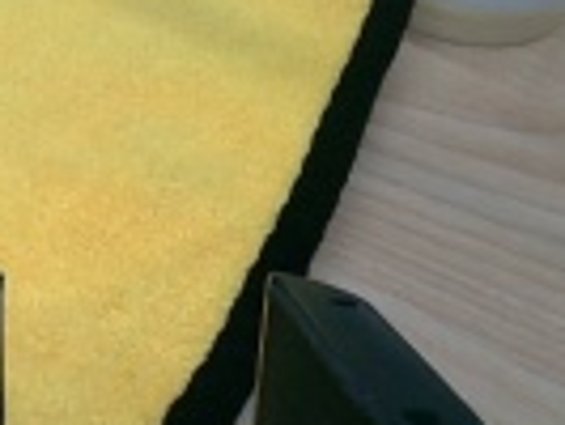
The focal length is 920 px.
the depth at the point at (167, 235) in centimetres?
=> 19.1 centimetres
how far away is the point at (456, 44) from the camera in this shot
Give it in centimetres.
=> 26.9 centimetres
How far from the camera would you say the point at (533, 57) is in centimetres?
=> 27.2 centimetres
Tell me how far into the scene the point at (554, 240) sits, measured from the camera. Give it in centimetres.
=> 22.0 centimetres
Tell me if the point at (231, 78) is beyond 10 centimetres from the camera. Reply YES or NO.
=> YES
